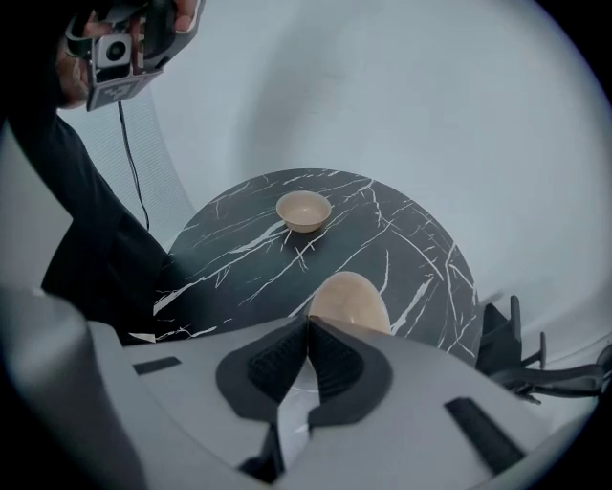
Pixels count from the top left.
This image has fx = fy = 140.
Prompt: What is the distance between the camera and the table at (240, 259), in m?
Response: 0.275

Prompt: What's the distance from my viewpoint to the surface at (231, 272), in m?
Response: 0.257

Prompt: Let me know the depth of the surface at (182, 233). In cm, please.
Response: 30.6

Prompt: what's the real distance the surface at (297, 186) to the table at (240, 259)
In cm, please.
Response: 30.3

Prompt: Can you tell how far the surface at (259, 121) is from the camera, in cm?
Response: 52.4

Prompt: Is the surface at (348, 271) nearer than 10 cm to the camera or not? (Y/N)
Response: N

